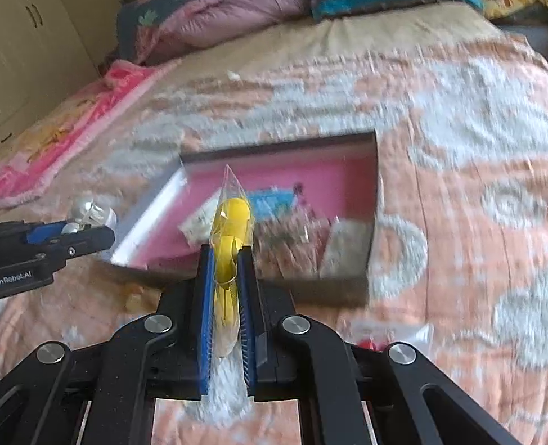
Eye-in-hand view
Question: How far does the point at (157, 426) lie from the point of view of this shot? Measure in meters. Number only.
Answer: 0.247

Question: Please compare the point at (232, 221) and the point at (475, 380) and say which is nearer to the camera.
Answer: point at (232, 221)

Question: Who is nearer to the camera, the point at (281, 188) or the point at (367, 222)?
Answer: point at (367, 222)

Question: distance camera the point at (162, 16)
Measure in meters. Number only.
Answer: 1.204

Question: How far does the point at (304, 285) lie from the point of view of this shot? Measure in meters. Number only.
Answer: 0.279

